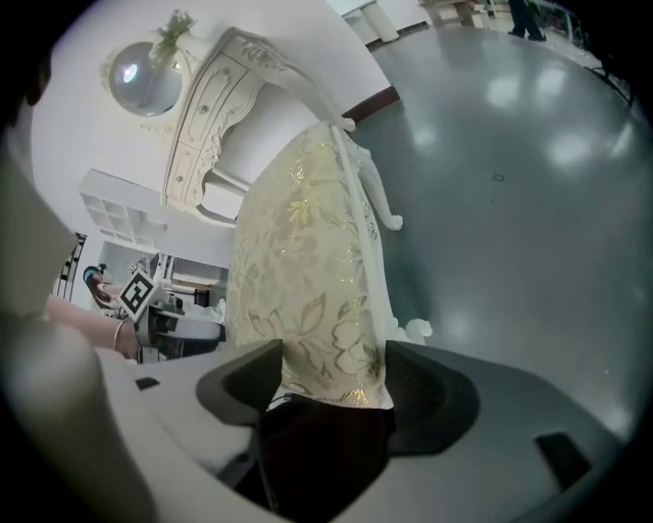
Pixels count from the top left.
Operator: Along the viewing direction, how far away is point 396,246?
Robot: ~49.8 centimeters.
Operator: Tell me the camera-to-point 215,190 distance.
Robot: ~112.1 centimeters.
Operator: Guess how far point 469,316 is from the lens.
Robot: ~31.5 centimeters.
